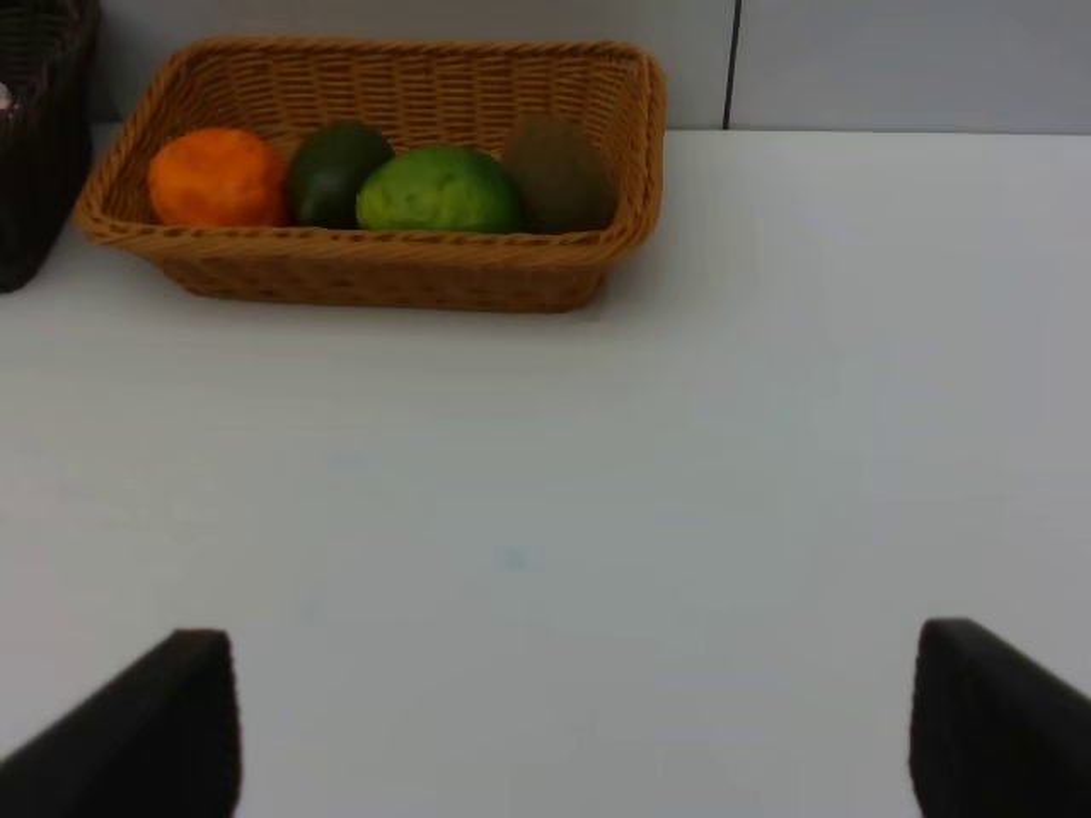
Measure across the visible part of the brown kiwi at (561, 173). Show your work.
Actual span ≈ 4.9 cm
Opposite edges: (519, 189), (602, 159)
Span in the image = √((602 − 519)² + (189 − 159)²) = 88 px
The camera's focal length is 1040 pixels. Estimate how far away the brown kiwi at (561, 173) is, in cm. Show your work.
Depth = focal length × actual span ÷ span in the image = 1040 × 4.9 ÷ 88 = 57.9 cm
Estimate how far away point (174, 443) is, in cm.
50.0
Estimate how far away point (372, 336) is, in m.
0.549
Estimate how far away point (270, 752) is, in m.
0.396
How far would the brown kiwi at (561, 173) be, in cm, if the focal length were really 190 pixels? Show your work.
Depth = focal length × actual span ÷ span in the image = 190 × 4.9 ÷ 88 = 10.6 cm
